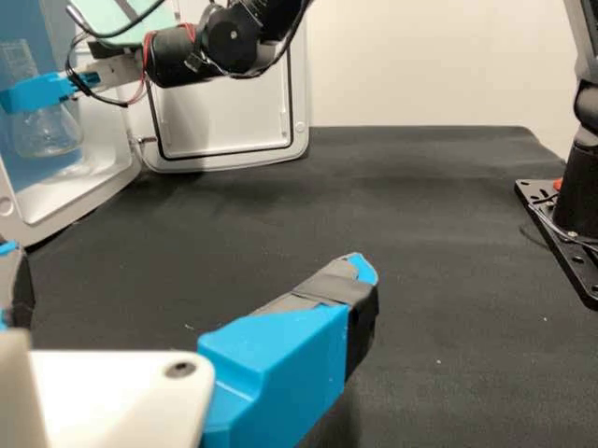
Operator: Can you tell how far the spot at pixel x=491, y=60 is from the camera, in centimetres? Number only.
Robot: 76.6
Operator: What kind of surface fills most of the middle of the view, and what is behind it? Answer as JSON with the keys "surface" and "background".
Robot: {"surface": "dark, matte black tabletop or covering", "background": "plain off-white wall"}
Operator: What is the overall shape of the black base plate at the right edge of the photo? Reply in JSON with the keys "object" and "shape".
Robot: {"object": "black base plate", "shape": "flat and rectangular"}
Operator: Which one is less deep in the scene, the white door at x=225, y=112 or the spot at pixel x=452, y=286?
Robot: spot at pixel x=452, y=286
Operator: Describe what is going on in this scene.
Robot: A black robot arm reaches in from the right and holds a clear glass flask with its blue-tipped gripper, at the opening of a white appliance with a bluish interior. The appliance's door is standing open. In the foreground, close to the camera, are the blue, black and white parts of another gripper.
